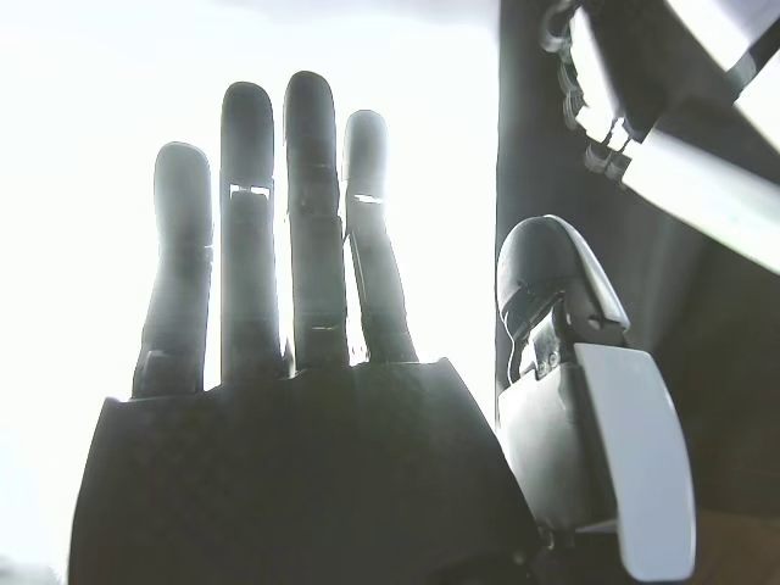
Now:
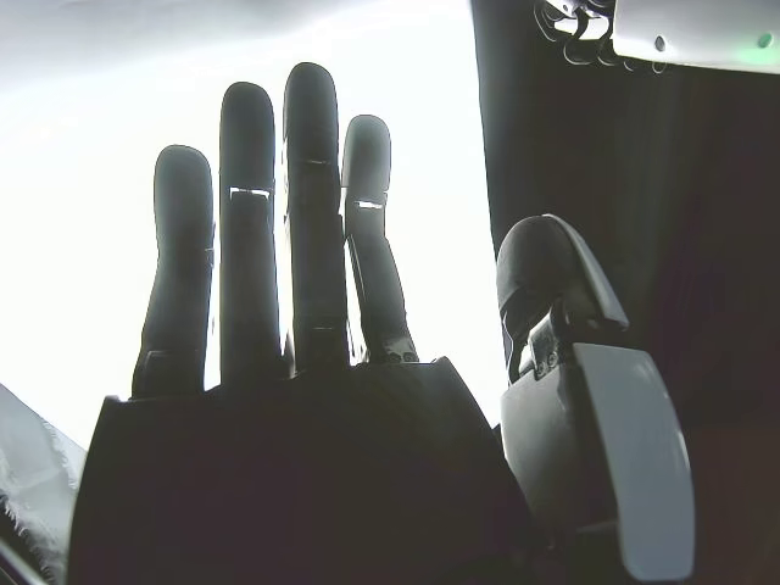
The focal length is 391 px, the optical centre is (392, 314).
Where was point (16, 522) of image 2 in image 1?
out of view
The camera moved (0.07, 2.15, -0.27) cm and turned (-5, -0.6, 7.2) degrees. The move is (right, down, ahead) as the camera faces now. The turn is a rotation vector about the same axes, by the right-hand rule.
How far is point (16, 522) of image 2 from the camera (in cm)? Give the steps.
In image 1: out of view, so can't triangulate
Depth ≈ 33.7 cm
